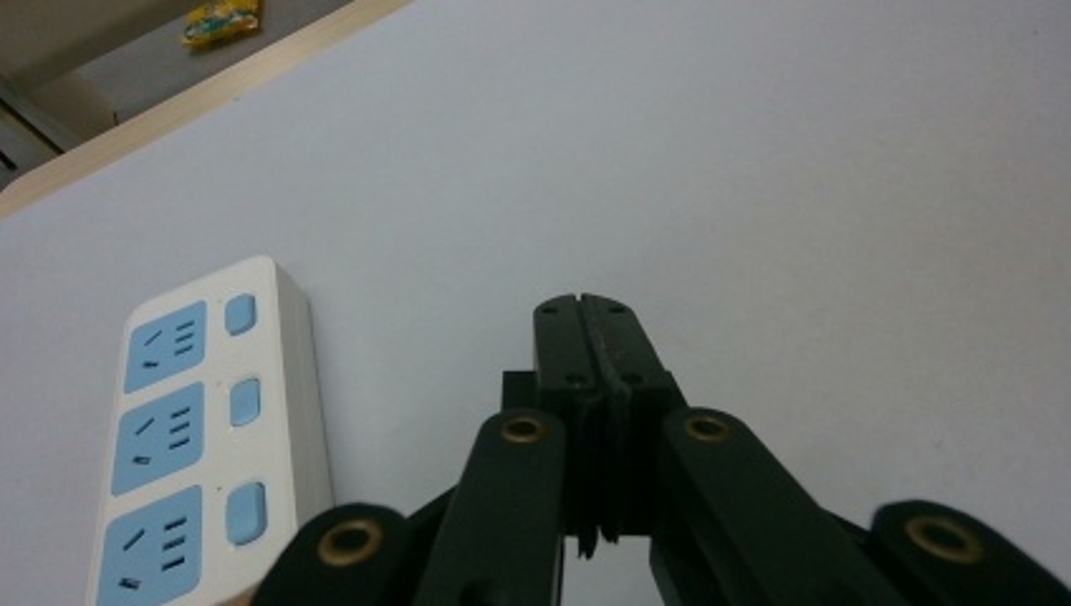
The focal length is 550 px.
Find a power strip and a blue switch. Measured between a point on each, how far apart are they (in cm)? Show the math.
Power strip: at (218, 486), depth ≈ 17.9 cm
Blue switch: at (246, 508), depth ≈ 17.2 cm
Difference in the image plane ≈ 1.4 cm
Depth difference = 17.9 − 17.2 = 0.7 cm
Straight-line distance = √(difference in the image plane² + depth difference²) = √(1.4² + 0.7²) = 1.6 cm
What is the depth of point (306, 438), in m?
0.197
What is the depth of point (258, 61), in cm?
43.4
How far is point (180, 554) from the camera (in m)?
0.168
